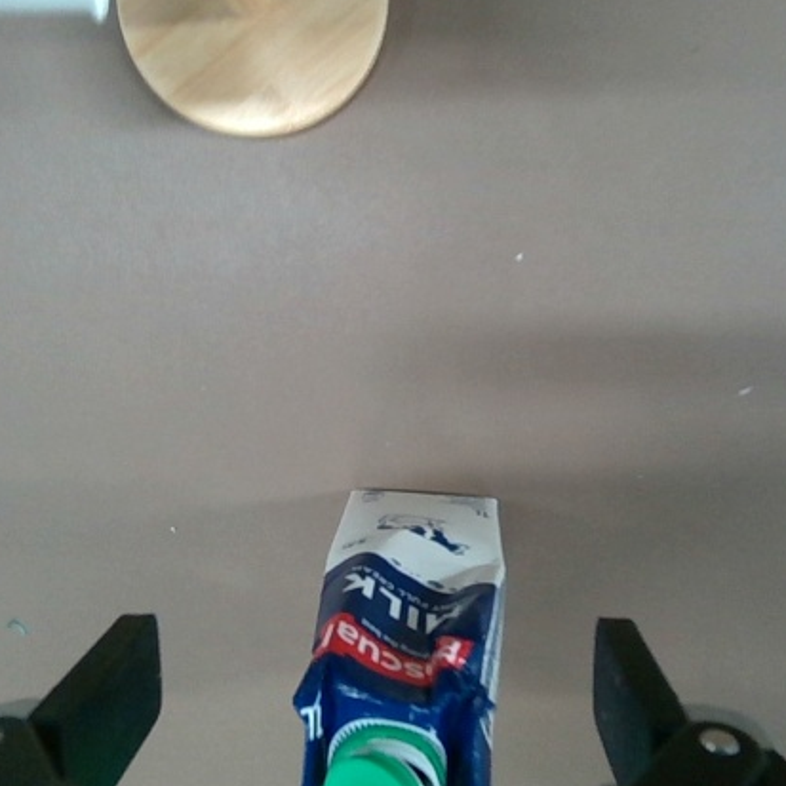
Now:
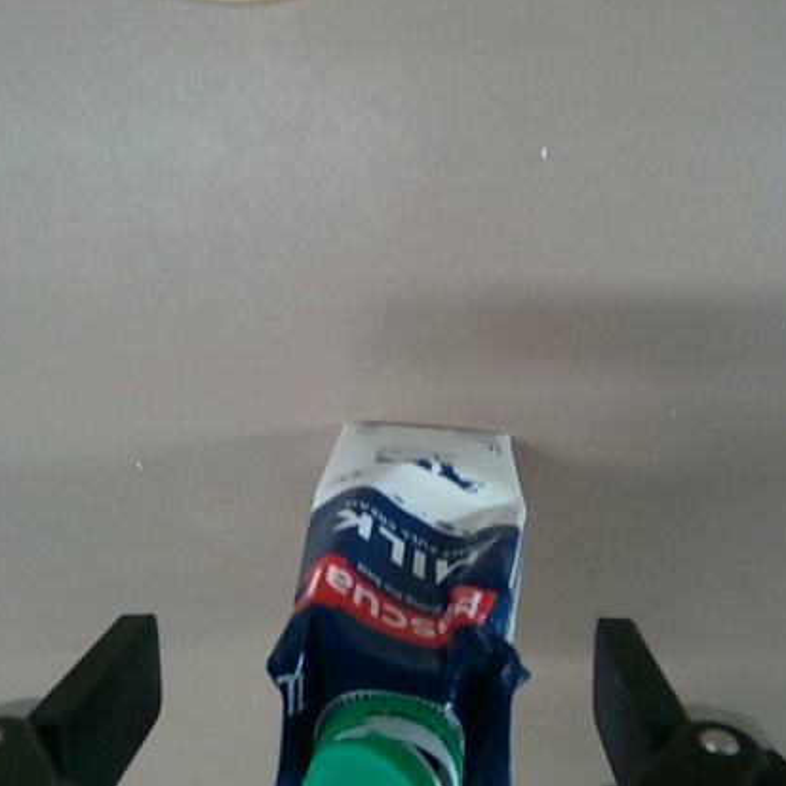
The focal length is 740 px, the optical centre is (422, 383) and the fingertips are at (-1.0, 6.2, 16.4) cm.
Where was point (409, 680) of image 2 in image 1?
[402, 711]
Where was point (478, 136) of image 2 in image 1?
[463, 243]
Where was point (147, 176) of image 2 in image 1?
[180, 281]
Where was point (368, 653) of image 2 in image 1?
[370, 691]
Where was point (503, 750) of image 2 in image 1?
[476, 767]
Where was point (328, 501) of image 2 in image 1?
[338, 565]
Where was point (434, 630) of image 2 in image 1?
[423, 672]
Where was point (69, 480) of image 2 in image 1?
[111, 542]
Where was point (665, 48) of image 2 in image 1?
[620, 167]
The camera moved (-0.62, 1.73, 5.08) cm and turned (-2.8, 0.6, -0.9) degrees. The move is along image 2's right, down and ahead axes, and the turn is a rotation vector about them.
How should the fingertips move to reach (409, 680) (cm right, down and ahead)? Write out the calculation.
In image 1: (402, 711)
Lens distortion: small
Corrected for the turn = (402, 711) rotated by (2.8, -0.6, 0.9) degrees = (390, 668)
Shift in x = 390 - 409 = -19 px
Pixels from centre = 390 - 422 = -32 px
Depth = (focal length × move right - pixels from centre × move ahead) / shift = (740 × (-0.62) - (-32) × 5.08) / (-19) = (-458.8 - (-162.56)) / (-19) = -296.24 / (-19) = 15.6 cm
Right of the camera = (x - centre x) × depth / focal length = (409 - 422) × 15.6 / 740 = -0.3 cm
Down from the camera = (y - centre y) × depth / focal length = (680 - 383) × 15.6 / 740 = 6.3 cm
Offset = (right, down, depth) - fingertips = (-0.3, 6.3, 15.6) - (-1.0, 6.2, 16.4) = (0.7, 0.1, -0.8) cm
Would closing now pinch that exact spot? yes
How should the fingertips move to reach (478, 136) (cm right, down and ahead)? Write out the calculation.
In image 1: (463, 243)
Lens distortion: small
Corrected for the turn = (463, 243) rotated by (2.8, -0.6, 0.9) degrees = (458, 206)
Shift in y = 206 - 136 = 70 px
Pixels from centre = 206 - 383 = -177 px
Depth = (focal length × move down - pixels from centre × move ahead) / shift = (740 × 1.73 - (-177) × 5.08) / 70 = (1280.2 - (-899.16)) / 70 = 2179.36 / 70 = 31.1 cm
Right of the camera = (x - centre x) × depth / focal length = (478 - 422) × 31.1 / 740 = 2.4 cm
Down from the camera = (y - centre y) × depth / focal length = (136 - 383) × 31.1 / 740 = -10.4 cm
Offset = (right, down, depth) - fingertips = (2.4, -10.4, 31.1) - (-1.0, 6.2, 16.4) = (3.4, -16.6, 14.7) cm
Would closing now pinch that exact spot? no
